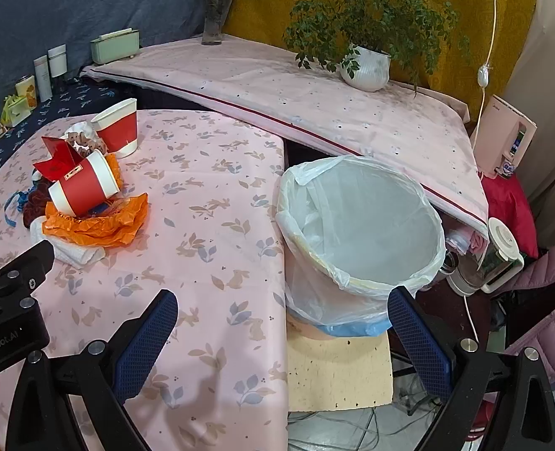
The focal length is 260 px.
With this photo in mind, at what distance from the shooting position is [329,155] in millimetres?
452

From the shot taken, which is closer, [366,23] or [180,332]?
[180,332]

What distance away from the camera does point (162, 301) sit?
0.09m

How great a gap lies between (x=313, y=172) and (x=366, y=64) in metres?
0.50

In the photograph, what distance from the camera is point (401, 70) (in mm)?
780

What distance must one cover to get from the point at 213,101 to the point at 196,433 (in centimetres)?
56.4

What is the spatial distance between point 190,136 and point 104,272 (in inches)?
11.58

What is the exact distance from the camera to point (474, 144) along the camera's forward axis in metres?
0.53

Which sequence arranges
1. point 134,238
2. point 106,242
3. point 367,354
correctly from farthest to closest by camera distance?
point 367,354, point 134,238, point 106,242

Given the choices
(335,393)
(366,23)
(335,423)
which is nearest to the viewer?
(335,393)

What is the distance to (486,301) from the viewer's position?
1.941ft

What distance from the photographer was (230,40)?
1058 mm

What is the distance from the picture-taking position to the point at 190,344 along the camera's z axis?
0.687 feet

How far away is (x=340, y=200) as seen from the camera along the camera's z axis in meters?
0.47

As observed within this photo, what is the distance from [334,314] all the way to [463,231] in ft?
0.99

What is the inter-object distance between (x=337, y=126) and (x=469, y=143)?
448 millimetres

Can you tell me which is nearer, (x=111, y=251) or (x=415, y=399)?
(x=111, y=251)

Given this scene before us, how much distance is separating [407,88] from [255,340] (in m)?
1.03

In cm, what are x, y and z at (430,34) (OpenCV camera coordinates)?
(46.2, -58.2, 52.5)

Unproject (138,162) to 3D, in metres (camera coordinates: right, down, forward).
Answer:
(-0.230, -0.103, 0.374)

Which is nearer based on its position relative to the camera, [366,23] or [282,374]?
[282,374]

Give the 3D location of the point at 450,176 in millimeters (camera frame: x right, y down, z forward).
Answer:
(336, -94, 417)

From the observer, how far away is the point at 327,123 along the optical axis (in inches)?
18.26
